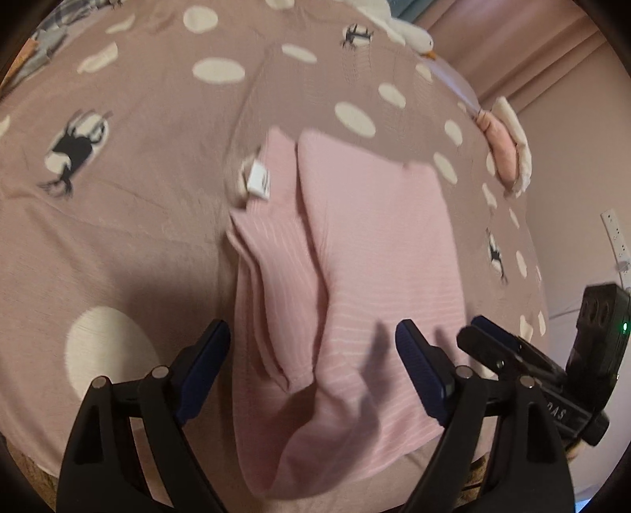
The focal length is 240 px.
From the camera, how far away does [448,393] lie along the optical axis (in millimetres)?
63

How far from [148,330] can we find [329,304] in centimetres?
10.3

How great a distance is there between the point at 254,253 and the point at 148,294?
68 millimetres

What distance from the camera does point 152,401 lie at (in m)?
0.05

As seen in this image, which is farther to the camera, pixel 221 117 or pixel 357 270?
pixel 221 117

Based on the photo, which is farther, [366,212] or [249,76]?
[249,76]

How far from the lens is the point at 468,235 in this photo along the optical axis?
311 millimetres

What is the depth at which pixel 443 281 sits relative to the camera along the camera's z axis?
0.18 metres

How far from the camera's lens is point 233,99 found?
0.20m

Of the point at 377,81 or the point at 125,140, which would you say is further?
the point at 377,81

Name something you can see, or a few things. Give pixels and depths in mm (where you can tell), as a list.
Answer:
- spotted brown bedspread (138, 197): 128 mm
- pink ribbed garment (375, 236): 166 mm
- wall socket (615, 233)

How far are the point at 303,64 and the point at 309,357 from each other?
1.325 ft

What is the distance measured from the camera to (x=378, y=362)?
0.420 feet

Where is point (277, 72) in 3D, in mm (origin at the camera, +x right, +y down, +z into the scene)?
(-54, -256, 257)

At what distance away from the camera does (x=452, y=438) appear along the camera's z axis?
4.2 cm

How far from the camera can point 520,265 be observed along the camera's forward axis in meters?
0.43

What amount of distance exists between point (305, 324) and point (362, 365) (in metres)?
0.04

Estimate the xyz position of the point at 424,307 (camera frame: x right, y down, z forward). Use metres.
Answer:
(0.080, 0.036, 0.165)
